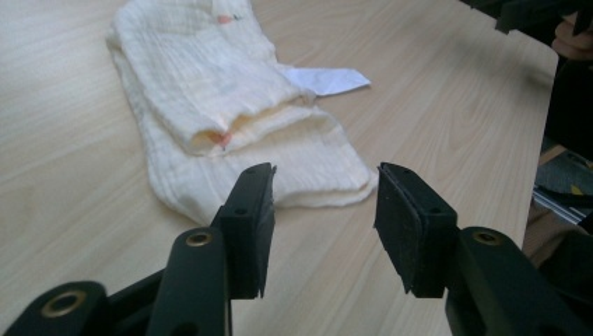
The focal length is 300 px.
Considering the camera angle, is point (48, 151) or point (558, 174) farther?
point (558, 174)

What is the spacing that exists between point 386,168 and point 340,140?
0.408ft

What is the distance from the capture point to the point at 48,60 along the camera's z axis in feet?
0.714

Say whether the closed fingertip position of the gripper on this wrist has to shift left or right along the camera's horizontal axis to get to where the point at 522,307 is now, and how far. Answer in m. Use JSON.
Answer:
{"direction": "right", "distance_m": 0.028}

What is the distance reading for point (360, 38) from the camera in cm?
33.3

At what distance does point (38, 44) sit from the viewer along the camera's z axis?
22.5cm

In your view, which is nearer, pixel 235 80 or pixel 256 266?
pixel 256 266

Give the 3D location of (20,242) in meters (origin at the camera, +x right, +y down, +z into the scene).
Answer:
(-0.135, 0.036, 0.147)

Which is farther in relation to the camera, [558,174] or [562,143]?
[558,174]

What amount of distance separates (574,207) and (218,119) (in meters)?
1.496

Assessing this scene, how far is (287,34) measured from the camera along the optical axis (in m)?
0.306

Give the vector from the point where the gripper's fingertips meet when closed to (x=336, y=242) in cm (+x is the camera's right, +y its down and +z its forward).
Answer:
(1.4, 3.8, 7.1)

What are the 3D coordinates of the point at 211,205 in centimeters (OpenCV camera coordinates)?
(-4.5, 2.0, 16.2)

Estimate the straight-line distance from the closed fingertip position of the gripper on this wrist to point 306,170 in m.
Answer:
0.094

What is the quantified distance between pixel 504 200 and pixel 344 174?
13.4 centimetres

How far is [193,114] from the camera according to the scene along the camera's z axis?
0.193m

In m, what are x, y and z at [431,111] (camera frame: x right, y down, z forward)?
(0.126, -0.053, 0.283)

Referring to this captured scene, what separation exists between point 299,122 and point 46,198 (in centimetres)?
15.4

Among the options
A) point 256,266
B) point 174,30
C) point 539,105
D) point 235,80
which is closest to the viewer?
point 256,266

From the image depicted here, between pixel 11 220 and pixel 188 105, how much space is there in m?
0.109

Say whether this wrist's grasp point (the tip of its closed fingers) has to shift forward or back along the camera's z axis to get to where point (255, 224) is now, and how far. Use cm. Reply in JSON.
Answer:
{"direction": "back", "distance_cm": 3.9}

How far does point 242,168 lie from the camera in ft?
0.617

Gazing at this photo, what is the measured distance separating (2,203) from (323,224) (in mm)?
173

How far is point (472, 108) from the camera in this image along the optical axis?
300mm

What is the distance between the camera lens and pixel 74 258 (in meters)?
0.149

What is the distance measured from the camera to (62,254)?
5.84 inches

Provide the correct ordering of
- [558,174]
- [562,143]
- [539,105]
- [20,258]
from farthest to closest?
1. [558,174]
2. [562,143]
3. [539,105]
4. [20,258]
